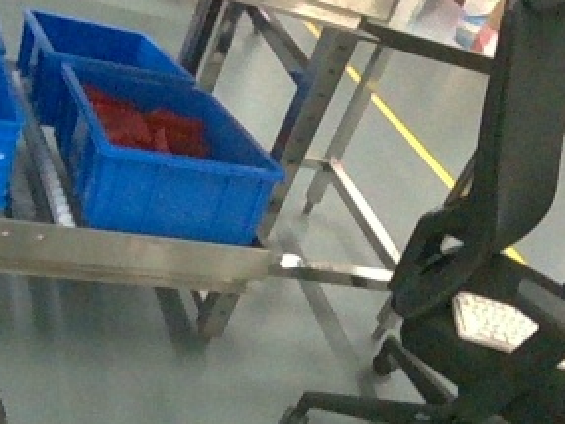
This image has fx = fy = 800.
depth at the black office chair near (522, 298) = 1.26 metres
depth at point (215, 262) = 1.52 metres
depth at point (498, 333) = 1.46 metres
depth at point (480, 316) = 1.50 metres
